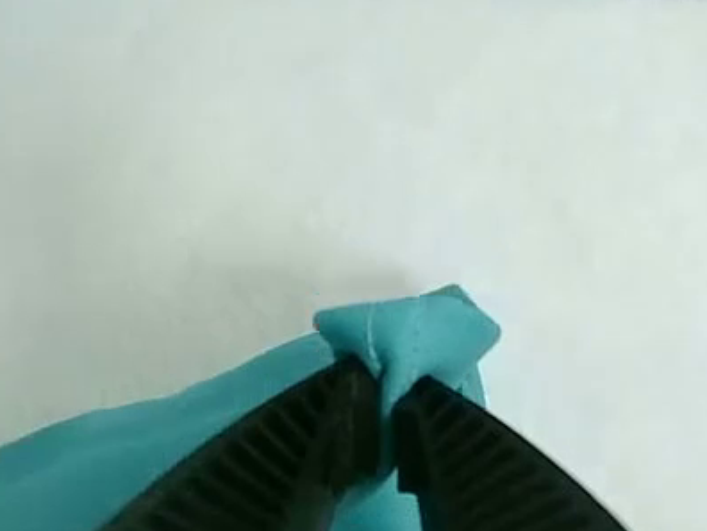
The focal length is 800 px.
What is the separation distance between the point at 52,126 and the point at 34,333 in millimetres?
63

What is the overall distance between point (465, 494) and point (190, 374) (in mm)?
122

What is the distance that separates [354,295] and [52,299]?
3.11 inches

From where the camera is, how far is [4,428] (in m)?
0.207

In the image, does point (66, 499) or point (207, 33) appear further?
point (207, 33)

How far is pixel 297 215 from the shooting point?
0.222 m

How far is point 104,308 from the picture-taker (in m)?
0.217

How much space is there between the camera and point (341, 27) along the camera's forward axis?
0.805ft

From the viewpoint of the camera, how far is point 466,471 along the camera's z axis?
10.4 centimetres

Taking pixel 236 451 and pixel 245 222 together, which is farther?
pixel 245 222

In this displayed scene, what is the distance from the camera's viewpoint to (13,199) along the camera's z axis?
9.15 inches

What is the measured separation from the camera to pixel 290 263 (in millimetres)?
216

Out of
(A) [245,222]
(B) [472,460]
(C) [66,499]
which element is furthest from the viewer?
(A) [245,222]

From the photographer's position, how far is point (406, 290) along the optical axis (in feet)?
0.689

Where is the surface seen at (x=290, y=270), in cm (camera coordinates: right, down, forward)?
(-1.7, 0.1, 21.6)

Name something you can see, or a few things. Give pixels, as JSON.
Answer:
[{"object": "teal shirt", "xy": [406, 328]}]

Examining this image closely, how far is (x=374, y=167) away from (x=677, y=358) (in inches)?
3.76

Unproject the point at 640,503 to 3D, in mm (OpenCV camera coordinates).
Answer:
(67, 55, 183)
